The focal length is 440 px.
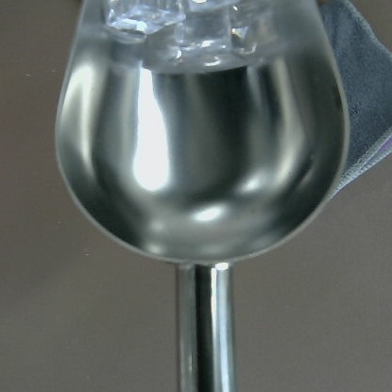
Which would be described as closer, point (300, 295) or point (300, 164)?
point (300, 164)

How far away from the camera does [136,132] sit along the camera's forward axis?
5.48 inches

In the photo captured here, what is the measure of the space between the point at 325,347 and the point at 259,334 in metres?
0.05

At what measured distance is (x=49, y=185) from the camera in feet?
1.12

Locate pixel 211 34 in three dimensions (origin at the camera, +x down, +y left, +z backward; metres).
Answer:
(-0.054, -0.005, -0.147)

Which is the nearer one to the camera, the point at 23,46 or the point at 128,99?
the point at 128,99

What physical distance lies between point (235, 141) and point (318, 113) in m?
0.06

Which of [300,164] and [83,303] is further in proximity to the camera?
[83,303]

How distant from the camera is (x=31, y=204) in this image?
338 mm

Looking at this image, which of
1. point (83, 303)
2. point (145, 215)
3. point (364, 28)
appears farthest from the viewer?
point (364, 28)

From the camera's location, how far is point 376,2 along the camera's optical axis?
37.1 centimetres

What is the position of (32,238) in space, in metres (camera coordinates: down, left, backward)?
(0.033, 0.128, -0.335)

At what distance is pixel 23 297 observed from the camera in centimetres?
33.0

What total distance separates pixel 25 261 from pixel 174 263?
251mm

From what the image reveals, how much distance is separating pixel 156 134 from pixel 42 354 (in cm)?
25.7

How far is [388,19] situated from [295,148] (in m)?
0.29

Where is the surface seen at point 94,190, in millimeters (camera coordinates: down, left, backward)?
(-2, 32, -135)

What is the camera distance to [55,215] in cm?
33.8

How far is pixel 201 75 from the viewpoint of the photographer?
0.14 metres

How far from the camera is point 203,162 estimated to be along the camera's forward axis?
0.14 metres

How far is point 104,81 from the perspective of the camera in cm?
14.3

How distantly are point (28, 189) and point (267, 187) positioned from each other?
25.2cm

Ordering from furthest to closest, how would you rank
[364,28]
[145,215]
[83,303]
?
[364,28]
[83,303]
[145,215]
